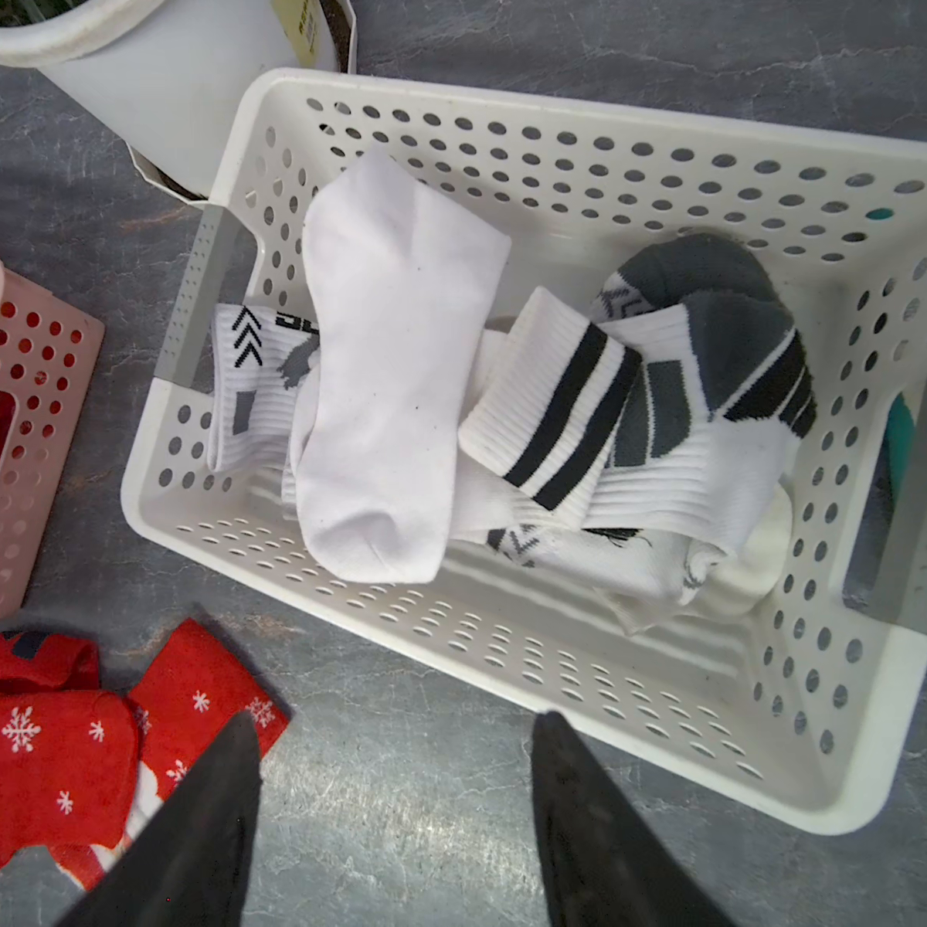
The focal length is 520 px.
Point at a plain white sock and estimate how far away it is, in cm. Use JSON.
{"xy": [405, 259], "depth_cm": 22.6}
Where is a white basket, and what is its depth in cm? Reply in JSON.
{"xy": [889, 233], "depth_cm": 19.9}
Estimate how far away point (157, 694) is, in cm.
29.7
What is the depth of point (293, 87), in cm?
23.7
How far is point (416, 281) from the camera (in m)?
0.23
